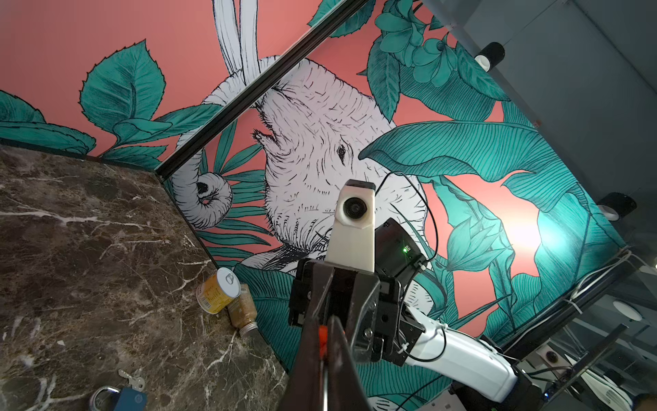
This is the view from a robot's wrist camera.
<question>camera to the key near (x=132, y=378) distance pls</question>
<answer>326 mm</answer>
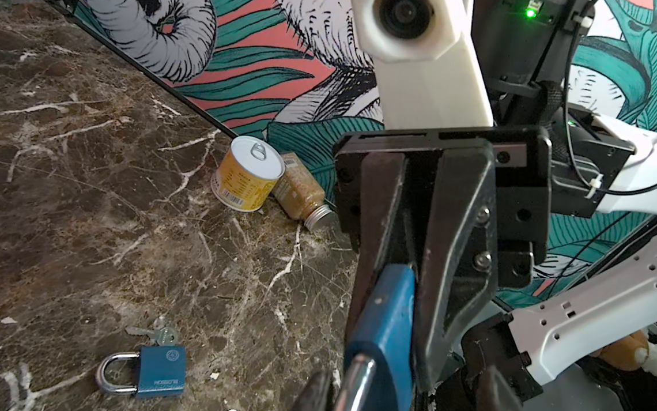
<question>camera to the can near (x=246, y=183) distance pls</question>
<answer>524 mm</answer>
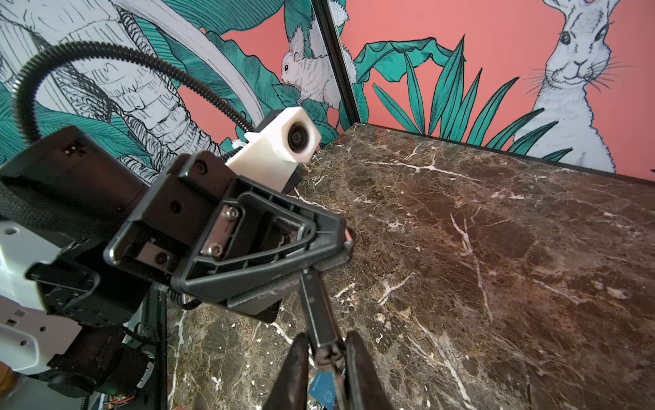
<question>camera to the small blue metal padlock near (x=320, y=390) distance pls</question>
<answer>281 mm</answer>
